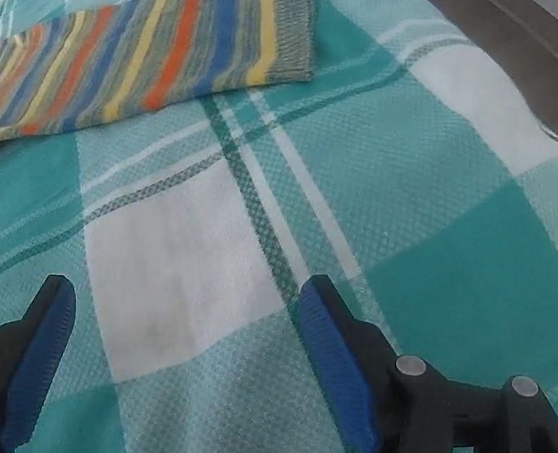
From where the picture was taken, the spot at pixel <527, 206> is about 14.3 cm away.
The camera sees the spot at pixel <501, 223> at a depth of 14.3 cm.
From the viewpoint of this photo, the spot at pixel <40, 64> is 27.0 cm away.
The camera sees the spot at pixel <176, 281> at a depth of 16.9 cm.
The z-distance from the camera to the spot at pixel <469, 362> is 12.5 cm.
